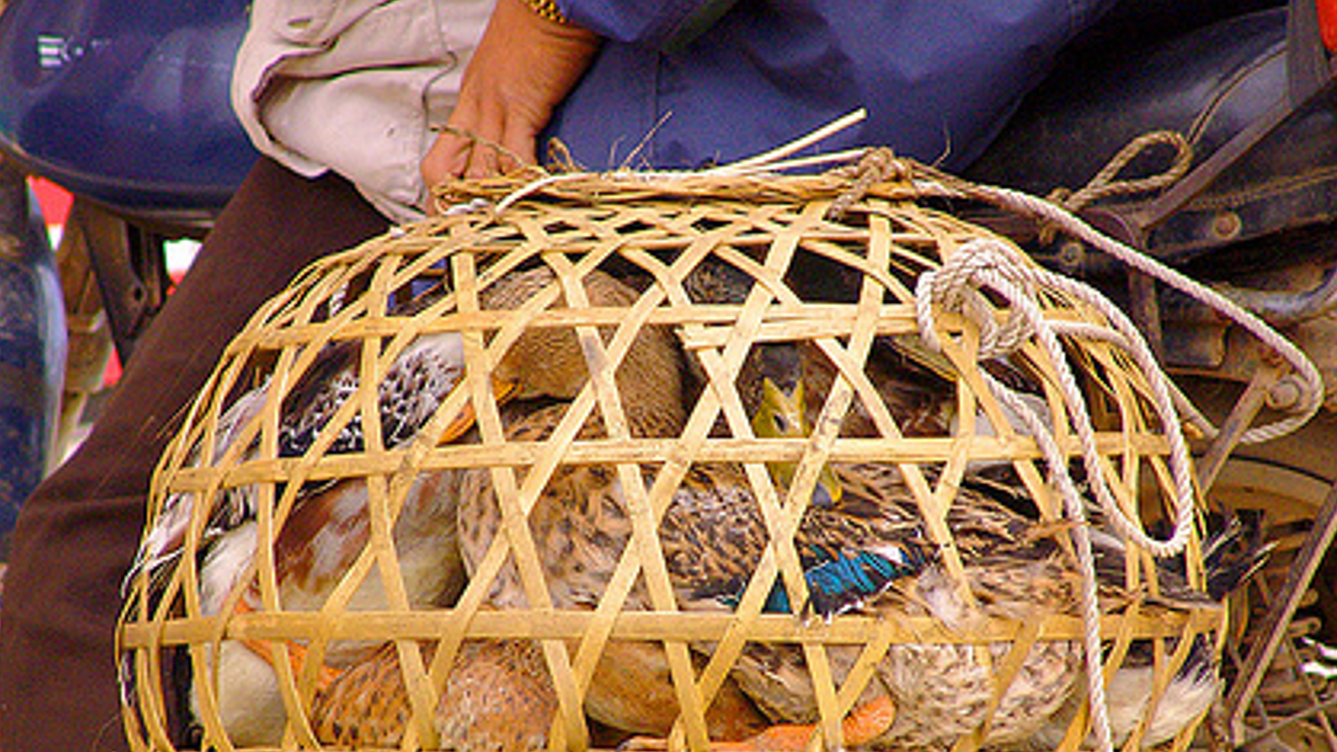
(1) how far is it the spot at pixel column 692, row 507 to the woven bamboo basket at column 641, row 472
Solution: 0.06 m
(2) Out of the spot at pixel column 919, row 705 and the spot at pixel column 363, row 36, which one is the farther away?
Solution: the spot at pixel column 363, row 36
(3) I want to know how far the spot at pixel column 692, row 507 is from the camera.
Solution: 1.24 m
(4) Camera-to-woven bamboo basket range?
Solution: 1.19 m
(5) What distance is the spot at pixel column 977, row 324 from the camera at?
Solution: 1.23 m
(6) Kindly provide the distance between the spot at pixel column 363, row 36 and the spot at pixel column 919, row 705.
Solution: 0.75 m
